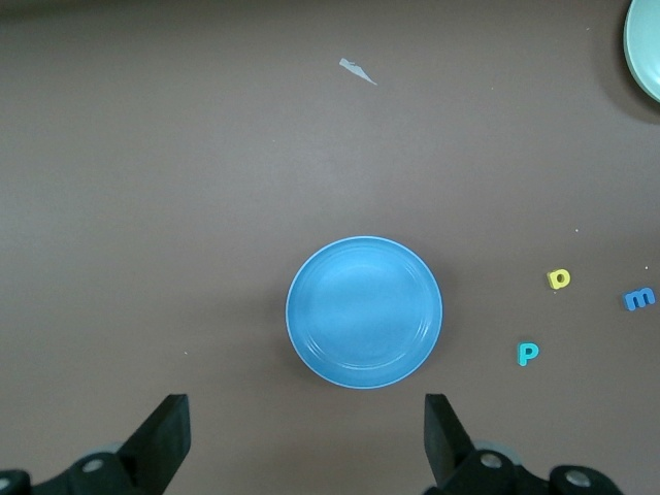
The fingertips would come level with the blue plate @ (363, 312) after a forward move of 354 millimeters.
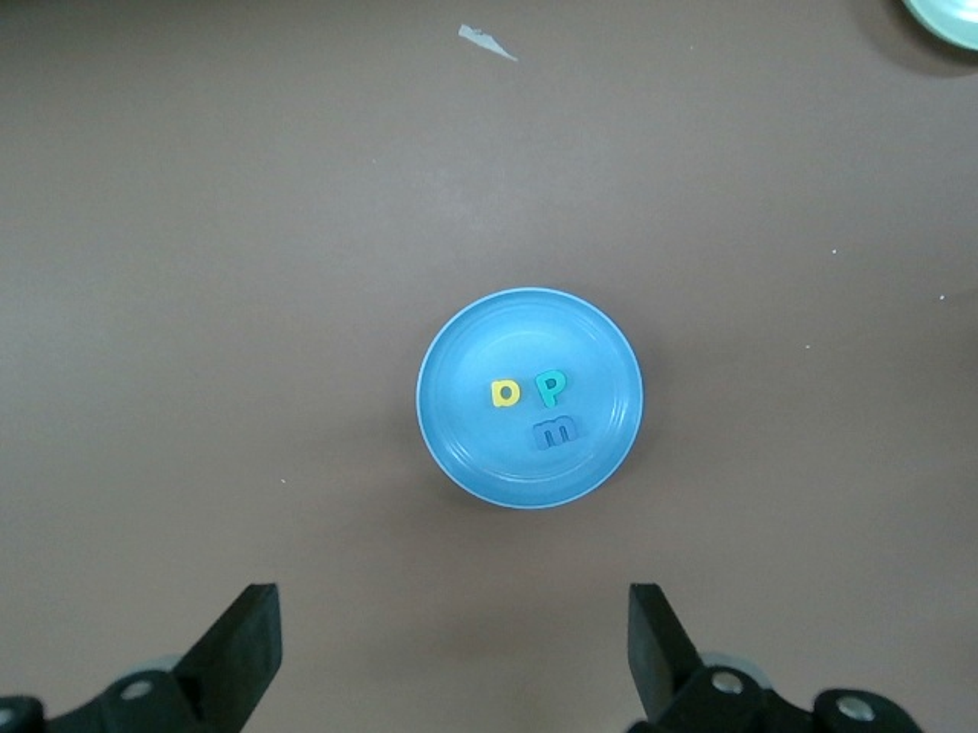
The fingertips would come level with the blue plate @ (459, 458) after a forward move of 367 millimeters.
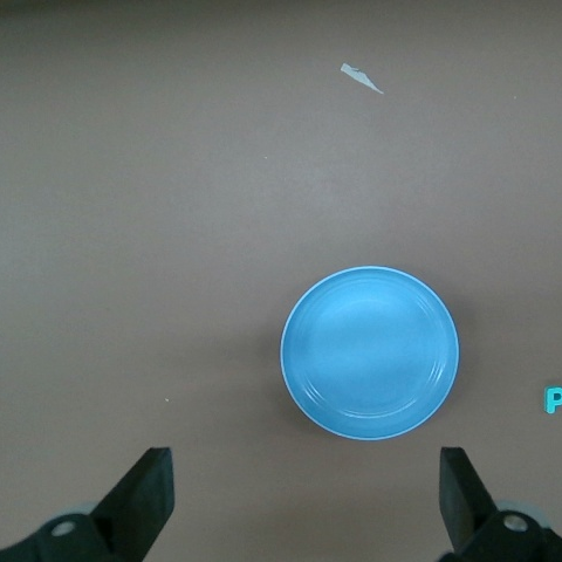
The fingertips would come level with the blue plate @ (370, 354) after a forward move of 353 millimeters.
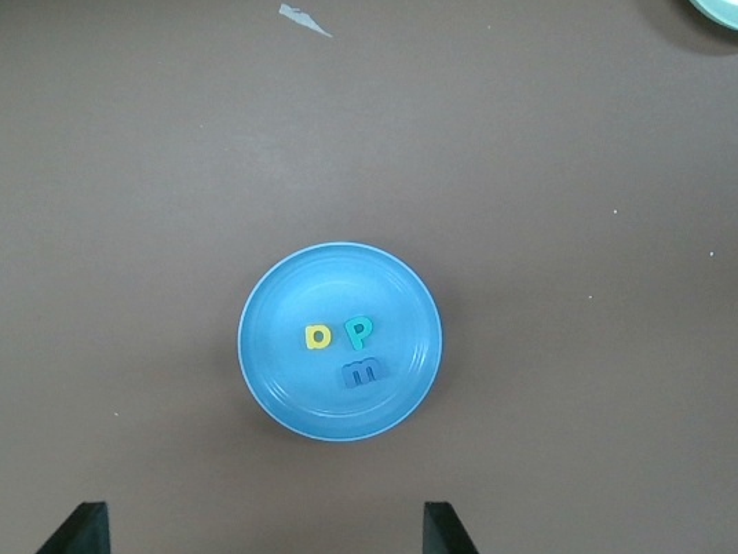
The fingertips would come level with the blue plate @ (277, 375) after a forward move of 369 millimeters.
